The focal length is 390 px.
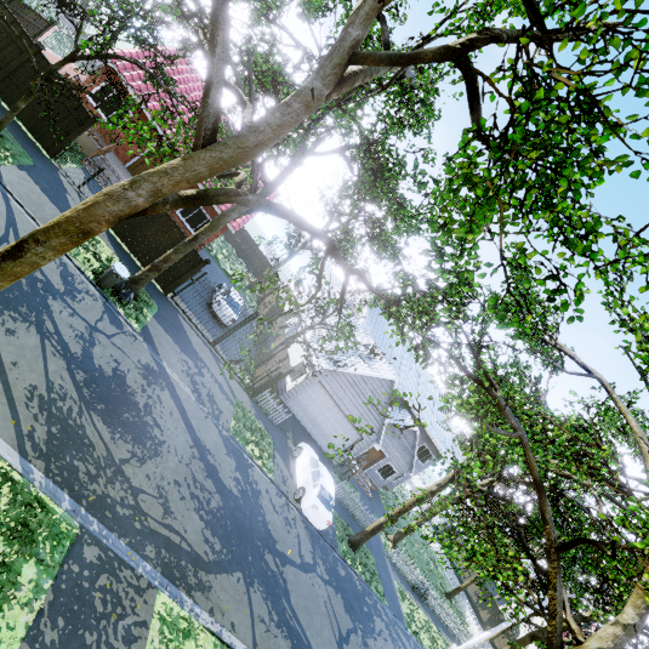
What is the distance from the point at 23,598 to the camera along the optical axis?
598 cm

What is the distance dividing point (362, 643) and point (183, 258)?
17.2 meters

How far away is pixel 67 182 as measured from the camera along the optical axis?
15037 millimetres

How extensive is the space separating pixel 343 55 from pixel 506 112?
2580mm

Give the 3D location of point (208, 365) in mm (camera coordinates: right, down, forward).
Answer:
(-5295, 1821, 17297)

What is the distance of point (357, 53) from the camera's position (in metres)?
5.26

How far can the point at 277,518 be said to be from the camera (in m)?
15.3

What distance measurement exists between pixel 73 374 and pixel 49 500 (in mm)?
3352

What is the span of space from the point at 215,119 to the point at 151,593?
30.4ft

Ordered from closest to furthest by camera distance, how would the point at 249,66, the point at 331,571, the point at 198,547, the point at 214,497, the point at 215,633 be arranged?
the point at 249,66 < the point at 215,633 < the point at 198,547 < the point at 214,497 < the point at 331,571

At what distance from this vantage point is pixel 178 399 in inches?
537

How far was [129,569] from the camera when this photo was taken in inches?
318

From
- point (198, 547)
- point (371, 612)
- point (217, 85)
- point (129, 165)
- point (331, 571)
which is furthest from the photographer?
point (129, 165)

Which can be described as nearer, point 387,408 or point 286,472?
point 286,472

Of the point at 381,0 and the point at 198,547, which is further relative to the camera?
the point at 198,547

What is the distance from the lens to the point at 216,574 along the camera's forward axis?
10400mm

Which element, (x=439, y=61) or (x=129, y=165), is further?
(x=129, y=165)

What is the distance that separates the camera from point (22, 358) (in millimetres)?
8489

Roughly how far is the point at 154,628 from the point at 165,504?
109 inches

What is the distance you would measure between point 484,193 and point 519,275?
4.07 ft

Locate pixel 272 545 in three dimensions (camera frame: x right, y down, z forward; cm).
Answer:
(-187, 764, 1379)

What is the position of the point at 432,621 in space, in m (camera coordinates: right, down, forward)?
(6.75, 18.84, 26.08)

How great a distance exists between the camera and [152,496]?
982cm
